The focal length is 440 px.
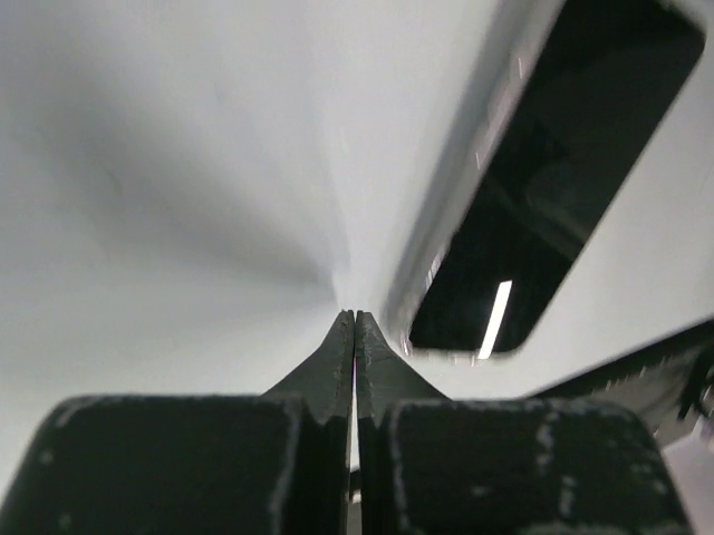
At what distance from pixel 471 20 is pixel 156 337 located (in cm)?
14.0

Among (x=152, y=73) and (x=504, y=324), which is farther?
(x=504, y=324)

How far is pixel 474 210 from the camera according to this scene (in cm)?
16.3

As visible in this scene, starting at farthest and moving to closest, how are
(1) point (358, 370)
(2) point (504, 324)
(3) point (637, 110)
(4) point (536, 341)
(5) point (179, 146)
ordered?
(4) point (536, 341)
(2) point (504, 324)
(3) point (637, 110)
(5) point (179, 146)
(1) point (358, 370)

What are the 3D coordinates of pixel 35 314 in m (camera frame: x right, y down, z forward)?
(-0.091, 0.014, 0.120)

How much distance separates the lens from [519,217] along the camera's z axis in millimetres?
172

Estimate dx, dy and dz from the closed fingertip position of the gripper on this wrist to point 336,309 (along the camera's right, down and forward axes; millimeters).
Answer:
(-6, -2, 11)

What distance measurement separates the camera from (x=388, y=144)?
0.14 m

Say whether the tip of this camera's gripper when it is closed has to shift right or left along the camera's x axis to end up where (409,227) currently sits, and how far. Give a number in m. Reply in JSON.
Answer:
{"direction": "right", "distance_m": 0.020}

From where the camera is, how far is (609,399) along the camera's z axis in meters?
0.28

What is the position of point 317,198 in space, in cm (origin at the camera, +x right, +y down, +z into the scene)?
(-1.3, -2.2, 13.8)

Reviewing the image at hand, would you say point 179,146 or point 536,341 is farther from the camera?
point 536,341

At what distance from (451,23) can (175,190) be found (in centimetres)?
9.5

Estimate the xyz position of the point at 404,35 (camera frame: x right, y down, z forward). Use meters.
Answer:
(0.013, -0.068, 0.126)

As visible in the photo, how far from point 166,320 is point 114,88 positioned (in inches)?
2.68

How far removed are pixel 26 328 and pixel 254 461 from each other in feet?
0.41

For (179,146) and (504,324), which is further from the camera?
(504,324)

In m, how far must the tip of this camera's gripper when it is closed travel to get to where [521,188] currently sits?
0.08

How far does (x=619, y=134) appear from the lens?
0.17 m

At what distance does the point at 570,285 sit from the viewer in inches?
8.40

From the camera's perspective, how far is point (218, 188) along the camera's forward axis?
0.12 m

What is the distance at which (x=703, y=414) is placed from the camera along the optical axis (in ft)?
1.11

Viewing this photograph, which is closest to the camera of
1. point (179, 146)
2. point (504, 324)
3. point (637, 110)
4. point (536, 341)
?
point (179, 146)

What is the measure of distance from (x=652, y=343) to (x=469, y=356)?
0.528 feet

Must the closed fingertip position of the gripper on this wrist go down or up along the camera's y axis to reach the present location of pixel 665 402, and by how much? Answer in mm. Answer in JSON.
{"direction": "down", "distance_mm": 86}

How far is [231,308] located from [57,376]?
55mm

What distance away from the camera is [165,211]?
0.12m
